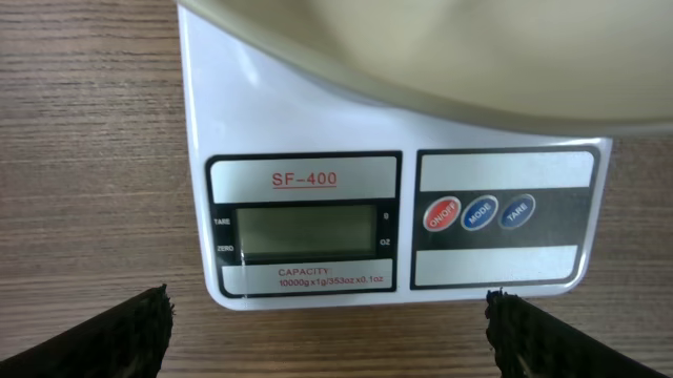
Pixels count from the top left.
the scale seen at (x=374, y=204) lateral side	right
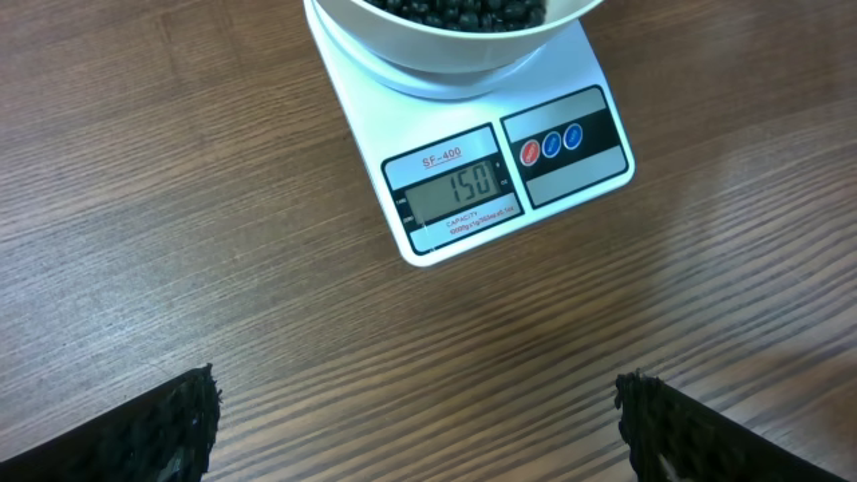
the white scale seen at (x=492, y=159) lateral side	right
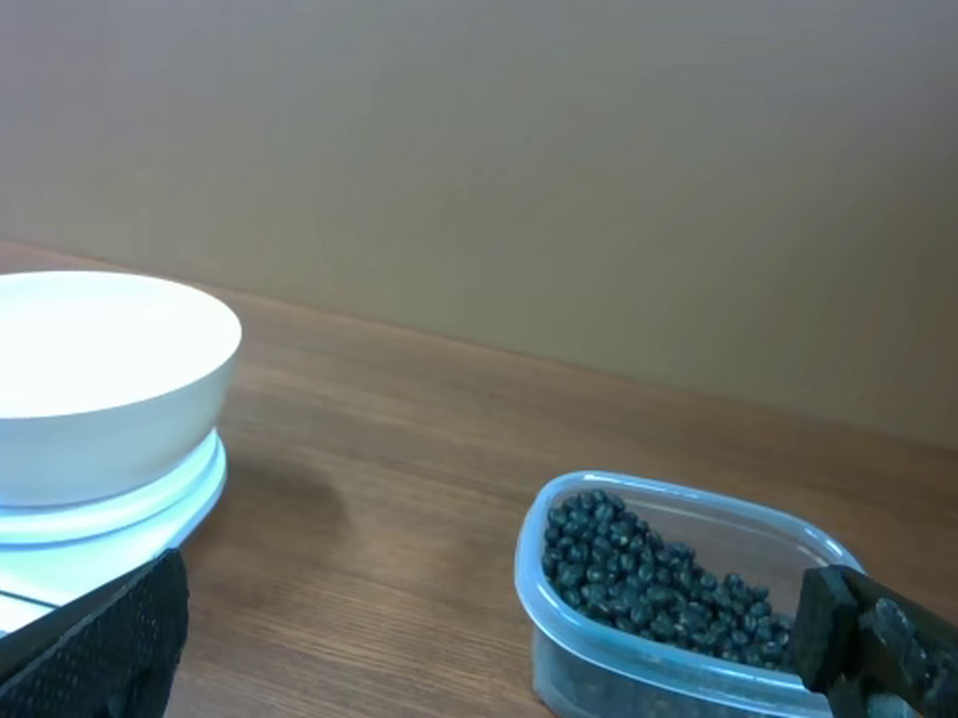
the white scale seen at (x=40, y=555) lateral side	left
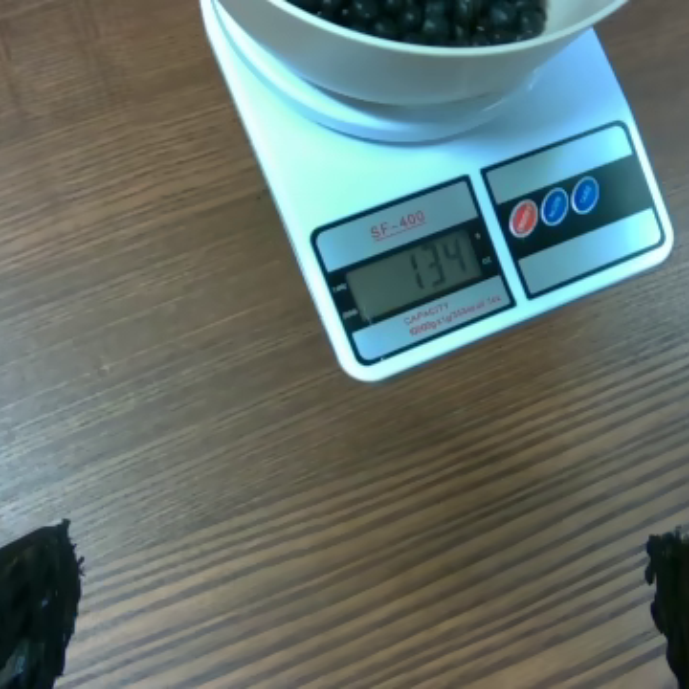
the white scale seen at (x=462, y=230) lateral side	right
